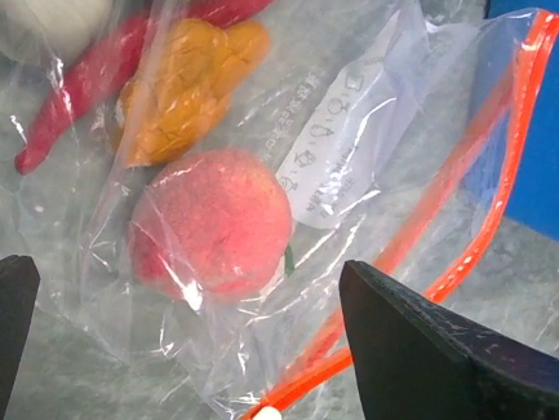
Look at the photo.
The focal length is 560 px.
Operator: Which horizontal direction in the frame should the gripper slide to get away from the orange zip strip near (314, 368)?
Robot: Left.
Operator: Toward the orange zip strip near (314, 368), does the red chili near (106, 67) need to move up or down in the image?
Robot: Down.
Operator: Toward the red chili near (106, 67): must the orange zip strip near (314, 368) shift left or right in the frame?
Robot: Left.
